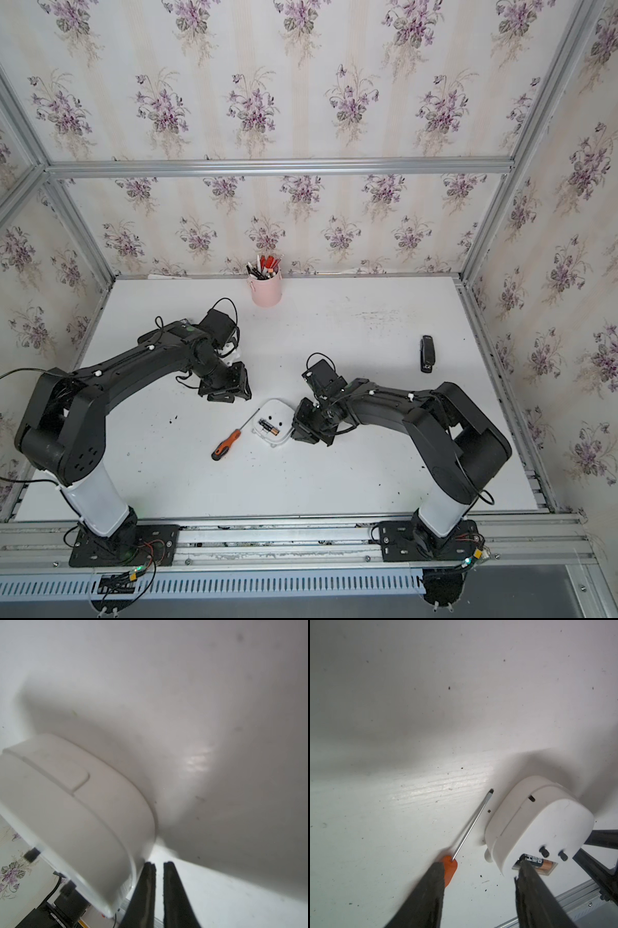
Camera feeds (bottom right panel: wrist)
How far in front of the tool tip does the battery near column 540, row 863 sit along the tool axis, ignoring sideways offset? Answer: 4.5 centimeters forward.
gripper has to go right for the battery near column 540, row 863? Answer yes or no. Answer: yes
